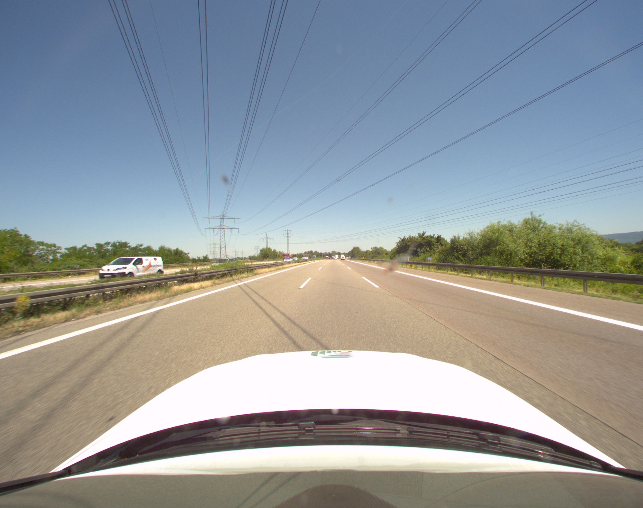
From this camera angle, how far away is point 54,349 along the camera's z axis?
459cm

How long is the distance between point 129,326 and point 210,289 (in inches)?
267

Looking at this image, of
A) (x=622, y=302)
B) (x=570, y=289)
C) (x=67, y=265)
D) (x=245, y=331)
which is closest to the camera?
(x=245, y=331)

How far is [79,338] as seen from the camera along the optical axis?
17.1 feet

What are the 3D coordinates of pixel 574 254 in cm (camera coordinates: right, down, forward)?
(2035, 7, 1996)

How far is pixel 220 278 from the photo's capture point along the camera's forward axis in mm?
17416

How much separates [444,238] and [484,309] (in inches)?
1690

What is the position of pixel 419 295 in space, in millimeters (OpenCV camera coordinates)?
(3758, 1557, 9640)

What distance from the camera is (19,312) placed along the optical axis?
6.60 meters

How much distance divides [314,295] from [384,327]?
16.8ft

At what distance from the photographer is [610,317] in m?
5.76

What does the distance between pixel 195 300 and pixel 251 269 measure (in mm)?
14972

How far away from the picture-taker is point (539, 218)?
23.1 metres

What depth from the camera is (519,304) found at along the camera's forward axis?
7.46 metres

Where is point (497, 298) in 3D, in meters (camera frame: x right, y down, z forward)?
(6.01, 1.51, 8.55)

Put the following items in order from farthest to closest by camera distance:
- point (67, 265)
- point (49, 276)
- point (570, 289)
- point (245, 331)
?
point (67, 265)
point (49, 276)
point (570, 289)
point (245, 331)

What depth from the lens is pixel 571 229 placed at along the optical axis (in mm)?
21854

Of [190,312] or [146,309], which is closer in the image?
[190,312]

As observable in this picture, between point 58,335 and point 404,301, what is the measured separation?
8838 mm

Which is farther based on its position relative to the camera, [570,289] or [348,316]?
[570,289]

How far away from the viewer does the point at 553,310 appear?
21.7 ft

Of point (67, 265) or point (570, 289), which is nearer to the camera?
point (570, 289)

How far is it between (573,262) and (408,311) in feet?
66.4
